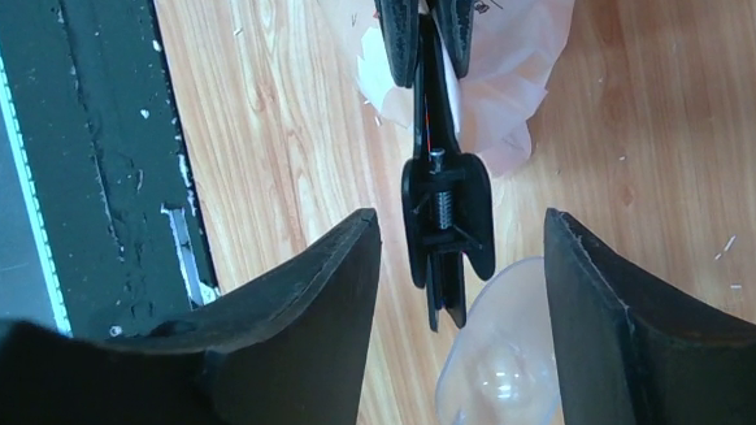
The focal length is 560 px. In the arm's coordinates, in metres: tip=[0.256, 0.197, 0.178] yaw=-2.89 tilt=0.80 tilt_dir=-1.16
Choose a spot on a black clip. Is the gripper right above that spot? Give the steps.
Black clip: pixel (444, 177)
Going straight down, the gripper lands at: (438, 225)
Gap right in the picture ≈ 0.004 m
Gap up in the picture ≈ 0.015 m
Picture right, in the arm's axes = (cos(yaw), sin(yaw)) = (cos(-2.89), sin(-2.89)) = (-0.969, -0.249)
Picture up, in the arm's axes = (-sin(yaw), cos(yaw)) = (0.249, -0.969)
Move = gap right × picture right + gap up × picture up = 0.004 × (-0.969, -0.249) + 0.015 × (0.249, -0.969) = (0.000, -0.016) m
Target = tip + move = (0.256, 0.197) + (0.000, -0.016) = (0.256, 0.181) m
Distance to move = √(0.000² + (-0.016)²) = 0.016 m
Lined up (within 0.02 m)? 0.016 < 0.02, so yes
